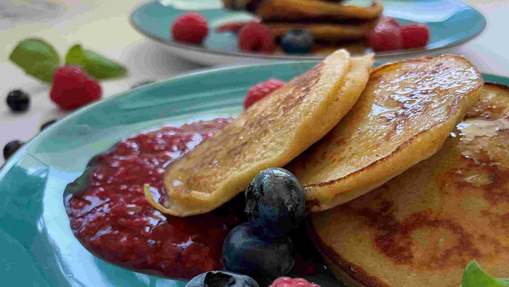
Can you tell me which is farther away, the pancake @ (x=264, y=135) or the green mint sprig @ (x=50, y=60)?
the green mint sprig
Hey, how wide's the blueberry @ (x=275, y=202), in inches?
0.7 in
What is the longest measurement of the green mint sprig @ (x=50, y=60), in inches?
1.9 in
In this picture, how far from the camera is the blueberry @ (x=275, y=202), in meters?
0.182 m
